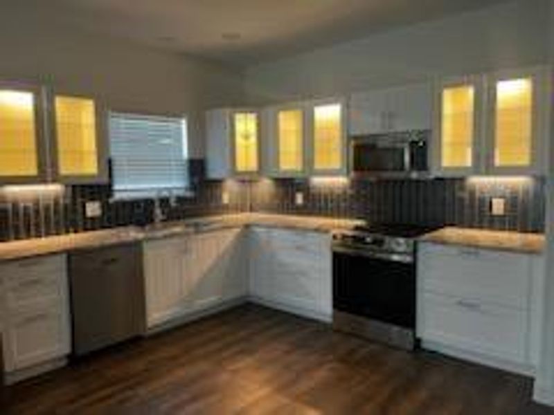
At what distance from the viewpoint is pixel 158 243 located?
12.6 feet

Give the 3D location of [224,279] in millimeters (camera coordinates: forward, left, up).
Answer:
(4461, 547, -750)

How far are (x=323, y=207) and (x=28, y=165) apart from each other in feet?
9.33

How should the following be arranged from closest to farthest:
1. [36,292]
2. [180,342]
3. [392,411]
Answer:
[392,411] → [36,292] → [180,342]

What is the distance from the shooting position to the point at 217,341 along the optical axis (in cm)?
373

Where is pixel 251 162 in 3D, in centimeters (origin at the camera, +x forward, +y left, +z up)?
(486, 30, 51)

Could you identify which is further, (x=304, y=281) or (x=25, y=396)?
(x=304, y=281)

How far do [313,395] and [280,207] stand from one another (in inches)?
103

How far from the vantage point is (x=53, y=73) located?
367 cm

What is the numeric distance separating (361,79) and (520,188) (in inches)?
72.2

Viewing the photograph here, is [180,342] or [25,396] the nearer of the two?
[25,396]

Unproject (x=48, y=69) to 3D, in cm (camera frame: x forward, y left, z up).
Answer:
(364, 195, 118)

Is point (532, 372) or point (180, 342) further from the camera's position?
point (180, 342)

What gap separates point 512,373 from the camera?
3.07 m

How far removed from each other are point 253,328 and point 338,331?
790 millimetres

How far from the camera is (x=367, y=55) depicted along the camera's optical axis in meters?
4.28

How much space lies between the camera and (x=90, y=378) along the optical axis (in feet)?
10.2

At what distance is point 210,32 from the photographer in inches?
155

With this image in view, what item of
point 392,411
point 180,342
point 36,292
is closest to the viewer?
point 392,411

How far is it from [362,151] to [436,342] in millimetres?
1773

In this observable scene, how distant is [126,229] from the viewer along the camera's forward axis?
4125mm

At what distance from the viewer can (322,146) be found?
435cm

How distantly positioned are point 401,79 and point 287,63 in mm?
1441
